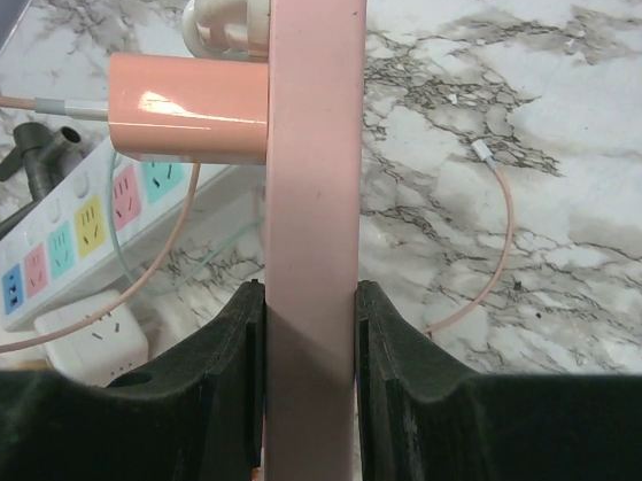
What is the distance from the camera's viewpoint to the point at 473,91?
1.050ft

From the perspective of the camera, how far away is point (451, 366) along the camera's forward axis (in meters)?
0.079

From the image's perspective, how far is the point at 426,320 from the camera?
303mm

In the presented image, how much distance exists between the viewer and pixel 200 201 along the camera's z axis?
0.826ft

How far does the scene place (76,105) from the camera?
0.134m

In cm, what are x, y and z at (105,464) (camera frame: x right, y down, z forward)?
(-2.3, 2.4, 4.9)

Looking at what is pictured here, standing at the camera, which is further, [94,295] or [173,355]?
[94,295]

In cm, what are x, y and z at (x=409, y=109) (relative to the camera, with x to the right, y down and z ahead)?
(6.6, -9.8, 33.3)

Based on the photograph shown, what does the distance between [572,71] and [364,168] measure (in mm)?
157

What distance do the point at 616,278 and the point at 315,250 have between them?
0.236 meters

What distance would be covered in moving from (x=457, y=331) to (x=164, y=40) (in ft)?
1.188

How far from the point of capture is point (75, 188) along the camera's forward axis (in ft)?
1.014

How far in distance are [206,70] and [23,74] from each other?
46.6 cm

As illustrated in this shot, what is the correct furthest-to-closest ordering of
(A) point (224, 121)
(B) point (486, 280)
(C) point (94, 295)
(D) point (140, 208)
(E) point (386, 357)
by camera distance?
1. (C) point (94, 295)
2. (B) point (486, 280)
3. (D) point (140, 208)
4. (A) point (224, 121)
5. (E) point (386, 357)

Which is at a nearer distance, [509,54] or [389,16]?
[509,54]

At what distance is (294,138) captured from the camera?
0.405 ft

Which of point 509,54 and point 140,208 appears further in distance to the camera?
point 509,54

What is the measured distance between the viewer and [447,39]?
1.092 feet

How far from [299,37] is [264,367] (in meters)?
0.092

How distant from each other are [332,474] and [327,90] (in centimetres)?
10.8

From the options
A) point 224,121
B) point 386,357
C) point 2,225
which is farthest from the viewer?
point 2,225

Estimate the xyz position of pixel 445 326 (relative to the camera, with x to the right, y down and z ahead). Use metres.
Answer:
(0.083, 0.057, 0.299)

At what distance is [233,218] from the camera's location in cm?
36.3
